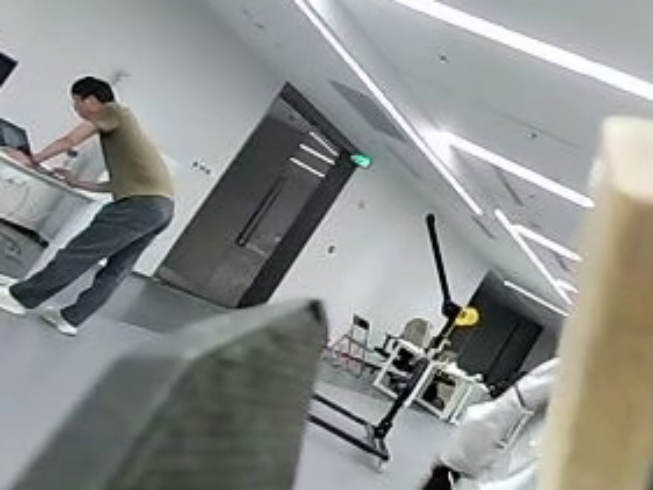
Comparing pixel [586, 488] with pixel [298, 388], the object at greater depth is pixel [586, 488].
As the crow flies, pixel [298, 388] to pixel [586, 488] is 0.059m.
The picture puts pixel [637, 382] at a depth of 0.104m.
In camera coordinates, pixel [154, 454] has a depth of 0.066m.
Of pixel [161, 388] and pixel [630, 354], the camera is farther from pixel [630, 354].
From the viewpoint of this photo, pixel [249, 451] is 0.081m away.
